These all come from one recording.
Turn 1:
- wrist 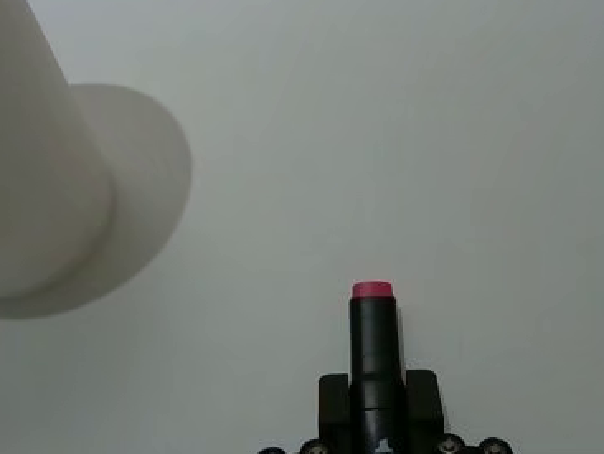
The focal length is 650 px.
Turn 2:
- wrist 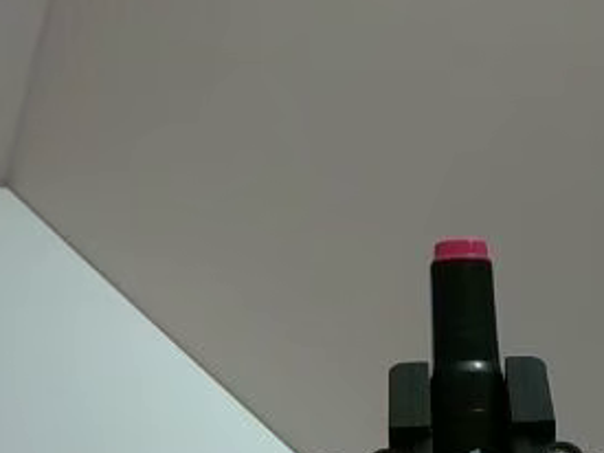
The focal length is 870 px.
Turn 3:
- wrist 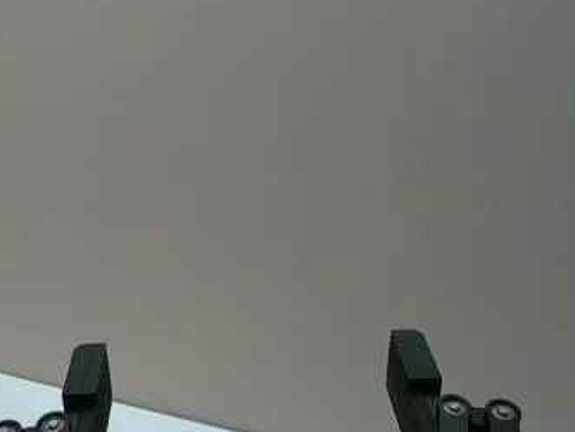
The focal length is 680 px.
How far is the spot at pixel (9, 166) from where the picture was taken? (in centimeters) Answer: 52.9 cm
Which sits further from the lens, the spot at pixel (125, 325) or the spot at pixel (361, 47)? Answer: the spot at pixel (125, 325)
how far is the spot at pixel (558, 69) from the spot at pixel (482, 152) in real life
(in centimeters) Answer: 6.1 cm
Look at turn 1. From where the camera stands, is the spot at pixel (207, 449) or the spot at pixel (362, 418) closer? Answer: the spot at pixel (362, 418)
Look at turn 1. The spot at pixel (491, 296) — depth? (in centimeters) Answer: 19.2 cm
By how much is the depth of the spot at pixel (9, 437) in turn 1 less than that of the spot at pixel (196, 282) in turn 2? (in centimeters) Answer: 43.0 cm
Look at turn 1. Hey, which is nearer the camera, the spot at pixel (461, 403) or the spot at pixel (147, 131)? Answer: the spot at pixel (461, 403)
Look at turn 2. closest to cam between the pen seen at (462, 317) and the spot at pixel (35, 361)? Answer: the pen seen at (462, 317)
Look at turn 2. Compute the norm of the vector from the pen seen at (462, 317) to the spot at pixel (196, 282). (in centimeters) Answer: 47.0 cm
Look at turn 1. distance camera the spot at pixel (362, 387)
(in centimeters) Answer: 15.2 cm
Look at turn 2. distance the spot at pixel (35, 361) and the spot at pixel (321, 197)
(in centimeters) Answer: 19.5 cm
